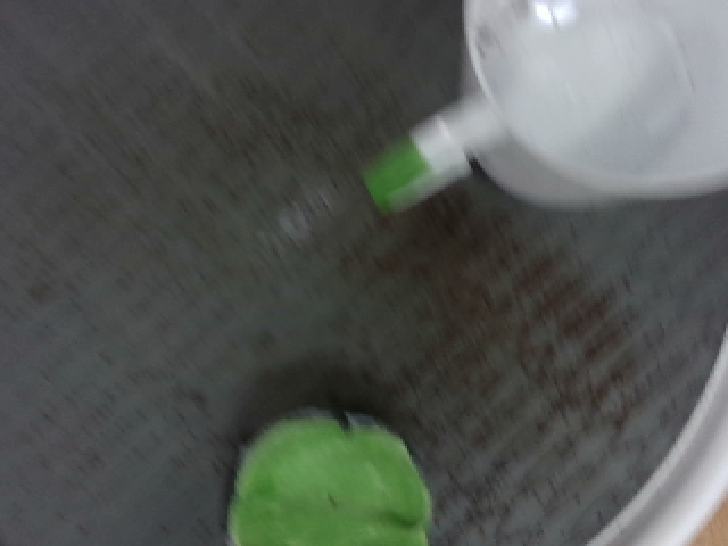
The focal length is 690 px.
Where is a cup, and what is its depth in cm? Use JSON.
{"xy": [581, 92], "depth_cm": 20.3}
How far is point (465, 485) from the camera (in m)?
0.212
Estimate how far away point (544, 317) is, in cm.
21.3
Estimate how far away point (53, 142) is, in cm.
21.7
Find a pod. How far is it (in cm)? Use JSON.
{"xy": [331, 490], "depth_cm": 18.0}
